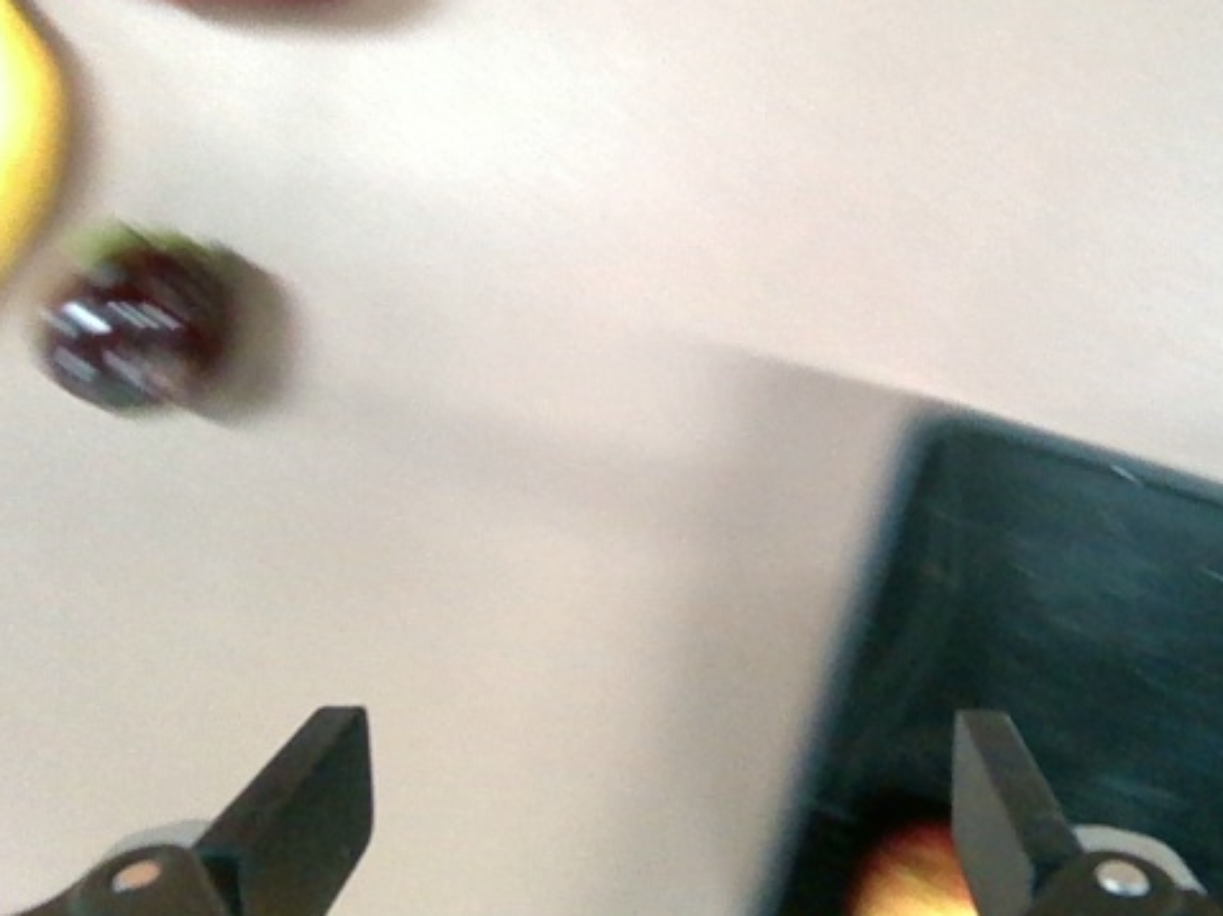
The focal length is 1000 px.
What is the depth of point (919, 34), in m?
0.319
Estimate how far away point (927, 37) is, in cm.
31.9
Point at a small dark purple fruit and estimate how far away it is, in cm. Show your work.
Location: (139, 326)
Endpoints: (125, 409), (150, 234)
Size in the image = sqrt((150 - 125)^2 + (409 - 234)^2) = 177 px
Real size ≈ 6.0 cm
Depth = focal length * real size / size in the image = 1000 * 6.0 / 177 = 33.9 cm
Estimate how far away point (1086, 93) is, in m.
0.314
